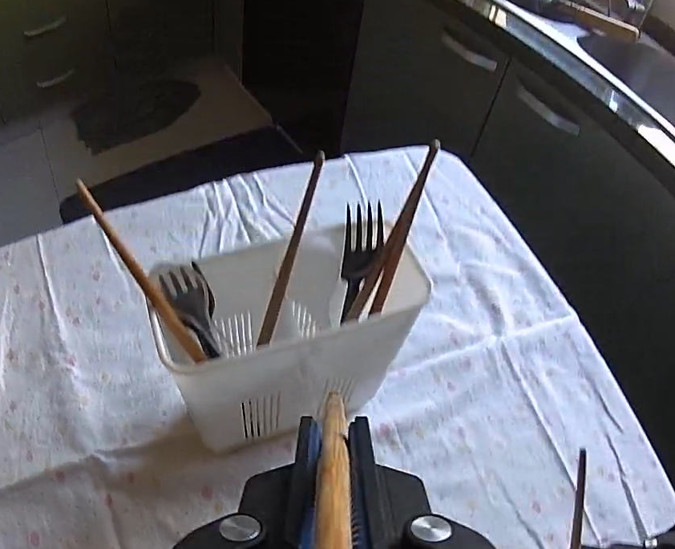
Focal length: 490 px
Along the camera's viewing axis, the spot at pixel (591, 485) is 35.7 centimeters out.
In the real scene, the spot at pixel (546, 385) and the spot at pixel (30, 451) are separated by 44.6 centimeters, point to point.
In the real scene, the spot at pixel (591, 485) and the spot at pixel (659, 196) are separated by 43.5 centimeters, point to point.
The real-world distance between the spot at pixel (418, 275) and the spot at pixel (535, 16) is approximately 79.6 centimeters.
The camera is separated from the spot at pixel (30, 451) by 31.8 centimeters.
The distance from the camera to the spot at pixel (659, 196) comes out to 57.9 centimeters.
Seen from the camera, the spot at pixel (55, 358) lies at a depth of 36.6 centimeters.
